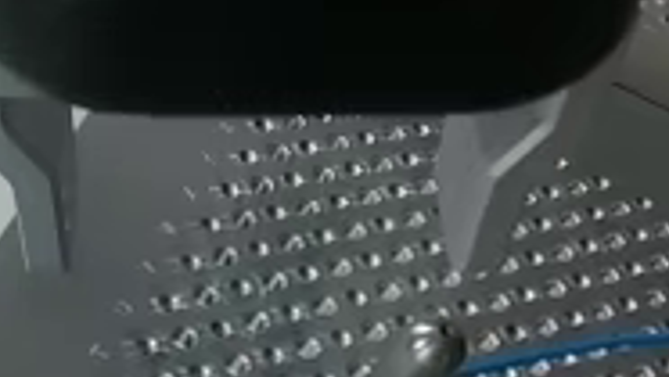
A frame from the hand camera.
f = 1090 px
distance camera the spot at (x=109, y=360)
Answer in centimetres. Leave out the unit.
35.0
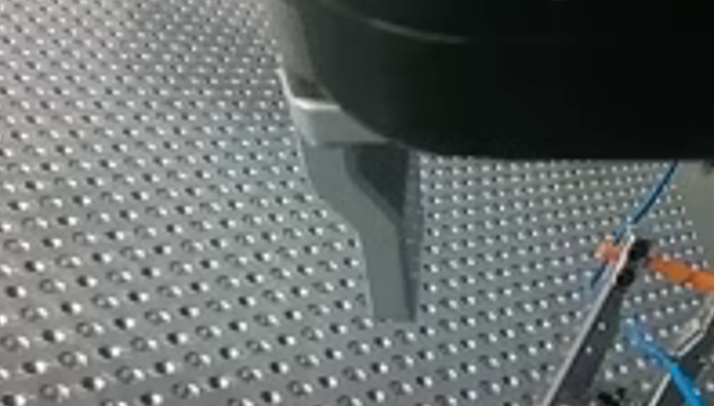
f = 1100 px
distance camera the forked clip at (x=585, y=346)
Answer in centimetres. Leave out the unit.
24.6
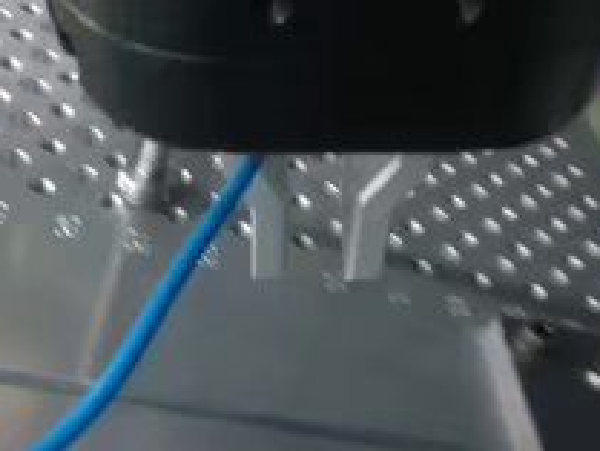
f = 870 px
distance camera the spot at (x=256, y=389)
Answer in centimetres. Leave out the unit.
21.7
